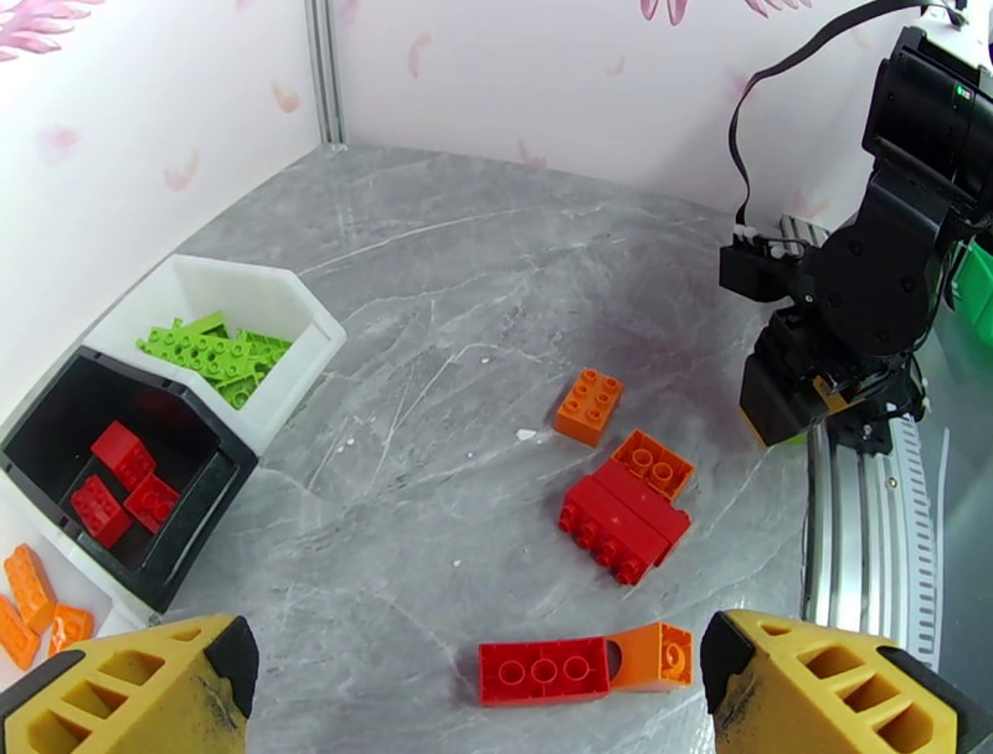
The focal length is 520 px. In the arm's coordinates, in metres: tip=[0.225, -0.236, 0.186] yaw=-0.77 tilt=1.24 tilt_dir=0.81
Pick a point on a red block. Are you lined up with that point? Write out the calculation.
Red block: at (535, 671)
Going straight down, the gripper lands at: (490, 733)
Gap right in the picture ~ 0.023 m
Gap up in the picture ~ 0.031 m
Picture right, in the arm's axes = (cos(yaw), sin(yaw)) = (cos(-0.77), sin(-0.77)) = (0.718, -0.696)
Picture up, in the arm's axes = (-sin(yaw), cos(yaw)) = (0.696, 0.718)
Move = gap right * picture right + gap up * picture up = 0.023 * (0.718, -0.696) + 0.031 * (0.696, 0.718) = (0.038, 0.006) m
New position = tip + move = (0.225, -0.236) + (0.038, 0.006) = (0.263, -0.230) m
Distance to move = sqrt(0.038**2 + 0.006**2) = 0.038 m
Lined up (within 0.02 m)? 0.038 >= 0.02, so no
